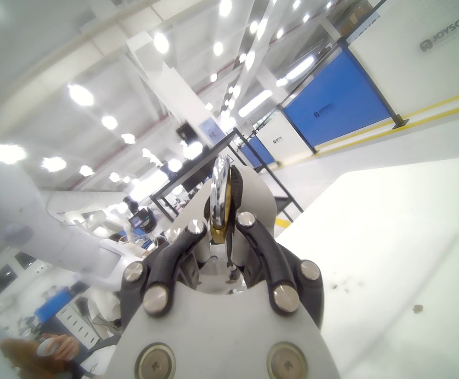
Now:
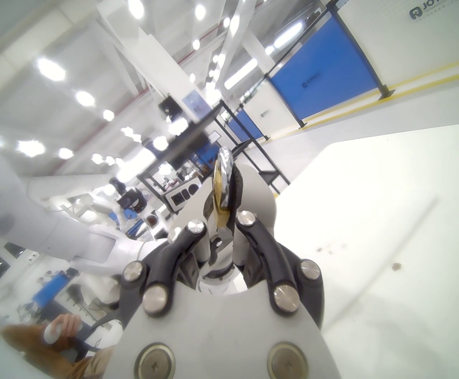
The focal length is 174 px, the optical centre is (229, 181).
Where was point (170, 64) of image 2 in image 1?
[189, 94]
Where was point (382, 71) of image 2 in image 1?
[394, 101]
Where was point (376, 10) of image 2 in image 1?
[386, 44]
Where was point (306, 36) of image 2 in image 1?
[318, 69]
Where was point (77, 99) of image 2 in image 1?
[102, 122]
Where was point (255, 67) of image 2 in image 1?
[268, 98]
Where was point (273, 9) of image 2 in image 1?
[286, 45]
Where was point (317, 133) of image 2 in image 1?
[330, 160]
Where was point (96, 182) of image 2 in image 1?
[111, 200]
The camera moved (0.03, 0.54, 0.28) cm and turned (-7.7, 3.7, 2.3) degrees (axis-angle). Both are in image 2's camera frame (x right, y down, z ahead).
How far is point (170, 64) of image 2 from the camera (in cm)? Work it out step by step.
In image 1: (189, 94)
Lens distortion: small
Corrected for the turn = (189, 94) rotated by (7.7, -3.7, -2.3) degrees = (169, 63)
Parallax in x = 169 - 170 = -1 px, too small to triangulate
Estimated depth ~ 339.8 cm
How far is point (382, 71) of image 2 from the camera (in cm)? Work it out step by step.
In image 1: (394, 101)
Lens distortion: too large to triangulate
Estimated depth ~ 172.5 cm
